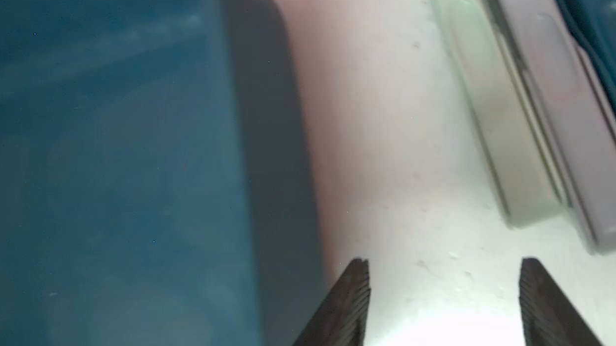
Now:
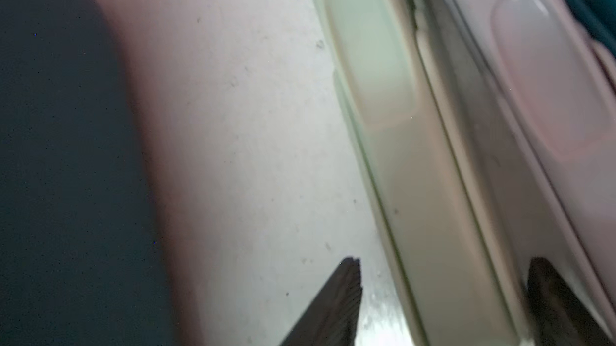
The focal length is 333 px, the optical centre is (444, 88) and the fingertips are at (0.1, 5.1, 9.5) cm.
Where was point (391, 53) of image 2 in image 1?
[484, 44]
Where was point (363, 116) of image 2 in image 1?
[469, 77]
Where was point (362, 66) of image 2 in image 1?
[468, 51]
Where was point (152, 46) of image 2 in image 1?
[303, 43]
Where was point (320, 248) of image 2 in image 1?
[410, 176]
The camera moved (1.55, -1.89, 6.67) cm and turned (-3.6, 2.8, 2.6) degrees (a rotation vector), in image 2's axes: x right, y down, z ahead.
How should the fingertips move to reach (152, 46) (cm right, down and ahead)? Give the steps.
In image 1: (303, 43)
Lens distortion: small
With the camera's turn undone = (303, 43) rotated by (3.6, -2.8, -2.6) degrees = (279, 27)
Disparity in x = 279 - 152 = 127 px
Pixels from centre = 279 - 444 = -165 px
Depth = (focal length * move right - pixels from centre * move ahead) / disparity = (333 * 1.55 - (-165) * 6.67) / 127 = (516.15 - (-1100.55)) / 127 = 1616.7 / 127 = 12.7 cm
Right of the camera = (x - centre x) * depth / focal length = (152 - 444) * 12.7 / 333 = -11.1 cm
Down from the camera = (y - centre y) * depth / focal length = (46 - 88) * 12.7 / 333 = -1.6 cm
From the fingertips = (right, down, depth) - fingertips = (-11.1, -1.6, 12.7) - (0.1, 5.1, 9.5) = (-11.2, -6.7, 3.2) cm
Would closing now pinch that exact spot? no
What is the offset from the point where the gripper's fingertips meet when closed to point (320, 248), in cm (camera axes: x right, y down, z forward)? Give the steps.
In image 1: (410, 176)
Lens distortion: small
With the camera's turn undone = (410, 176) rotated by (3.6, -2.8, -2.6) degrees = (398, 156)
Disparity in y = 156 - 248 = -92 px
Pixels from centre = 156 - 88 = 68 px
Depth = (focal length * move down - pixels from centre * move ahead) / disparity = (333 * (-1.89) - 68 * 6.67) / (-92) = (-629.37 - 453.56) / (-92) = -1082.93 / (-92) = 11.8 cm
Right of the camera: about -4.3 cm
Down from the camera: about 5.3 cm
From the fingertips = (right, down, depth) - fingertips = (-4.3, 5.3, 11.8) - (0.1, 5.1, 9.5) = (-4.4, 0.2, 2.3) cm
Would closing now pinch that exact spot? no
